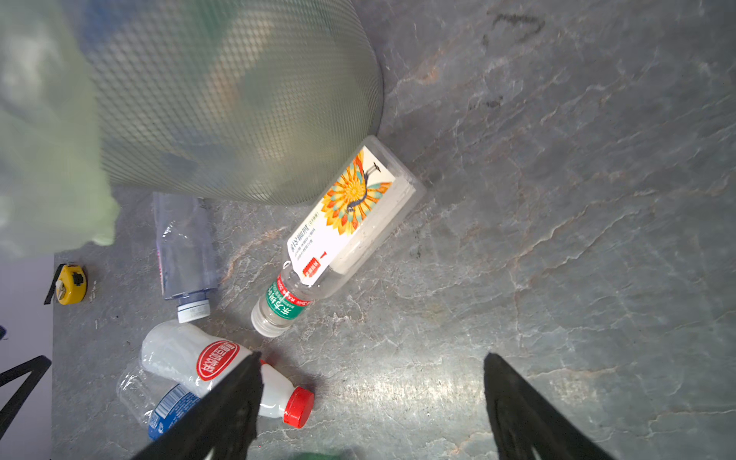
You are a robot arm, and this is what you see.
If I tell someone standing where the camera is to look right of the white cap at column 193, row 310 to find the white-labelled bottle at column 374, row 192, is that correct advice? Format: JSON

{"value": "yes"}

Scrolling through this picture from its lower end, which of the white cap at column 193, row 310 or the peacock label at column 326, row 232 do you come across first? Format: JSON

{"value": "the white cap"}

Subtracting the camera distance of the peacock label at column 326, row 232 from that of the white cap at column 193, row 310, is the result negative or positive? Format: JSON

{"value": "positive"}

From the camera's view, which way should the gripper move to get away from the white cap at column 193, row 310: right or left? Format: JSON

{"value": "right"}

